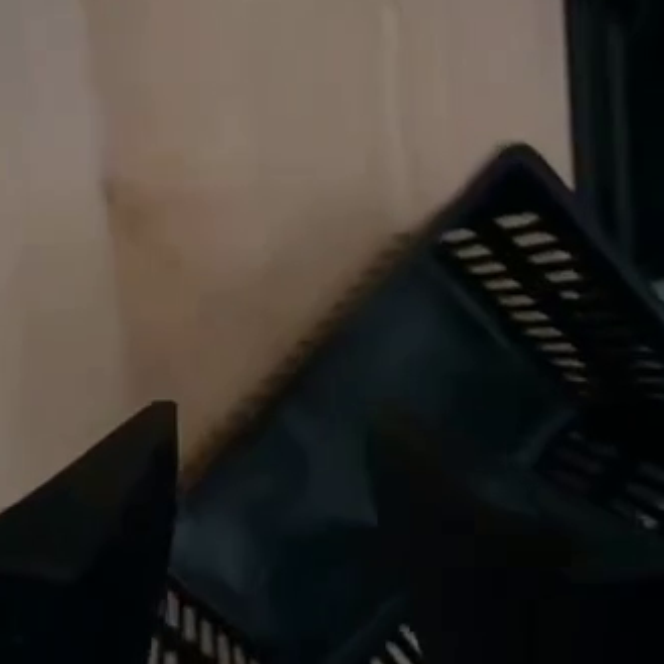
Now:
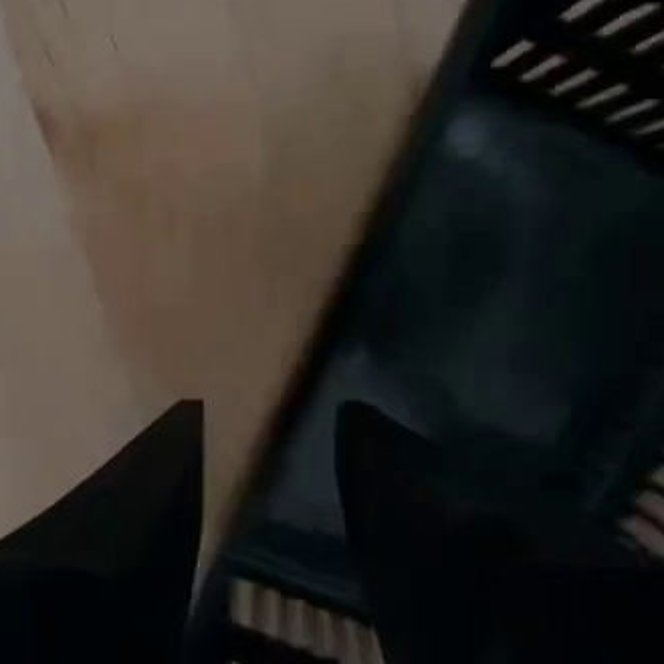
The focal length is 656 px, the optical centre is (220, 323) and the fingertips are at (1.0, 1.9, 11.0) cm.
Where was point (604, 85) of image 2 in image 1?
[504, 277]
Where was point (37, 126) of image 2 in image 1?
[100, 188]
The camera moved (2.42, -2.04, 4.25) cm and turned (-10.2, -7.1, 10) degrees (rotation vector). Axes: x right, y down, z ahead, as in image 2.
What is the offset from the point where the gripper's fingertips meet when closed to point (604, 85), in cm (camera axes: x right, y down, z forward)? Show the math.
In image 1: (504, 277)
Lens distortion: too large to triangulate
Estimated depth ≈ 13.5 cm
Right of the camera = (x - centre x) × depth / focal length = (604 - 220) × 13.5 / 656 = 7.9 cm
Down from the camera = (y - centre y) × depth / focal length = (85 - 323) × 13.5 / 656 = -4.9 cm
From the fingertips = (right, down, depth) - fingertips = (7.9, -4.9, 13.5) - (1.0, 1.9, 11.0) = (6.9, -6.8, 2.5) cm
Between the fingers? no
